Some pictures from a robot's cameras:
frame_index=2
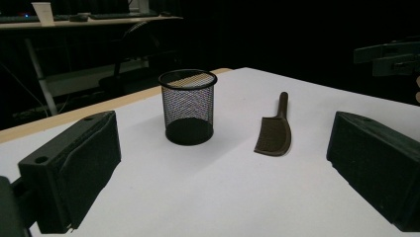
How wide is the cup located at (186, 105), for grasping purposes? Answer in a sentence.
The physical width of the cup located at (186, 105) comes out to 0.076 m.
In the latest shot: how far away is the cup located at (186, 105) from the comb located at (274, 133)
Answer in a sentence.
The actual distance between the comb located at (274, 133) and the cup located at (186, 105) is close to 0.160 m.
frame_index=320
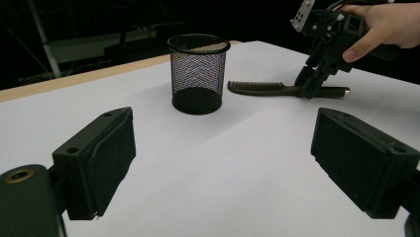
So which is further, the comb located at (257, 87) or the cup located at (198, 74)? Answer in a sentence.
In terms of distance to the camera, between the comb located at (257, 87) and the cup located at (198, 74) the larger belongs to the comb.
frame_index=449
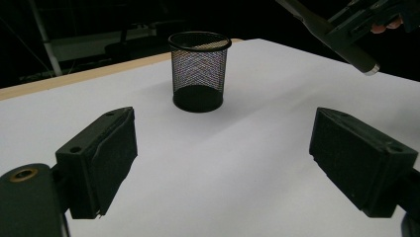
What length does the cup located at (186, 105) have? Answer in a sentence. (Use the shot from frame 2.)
From one end to the other, the cup located at (186, 105) is roughly 0.127 m.
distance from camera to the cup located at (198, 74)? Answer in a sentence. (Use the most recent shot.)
The distance between the lens and the cup located at (198, 74) is 0.294 m.
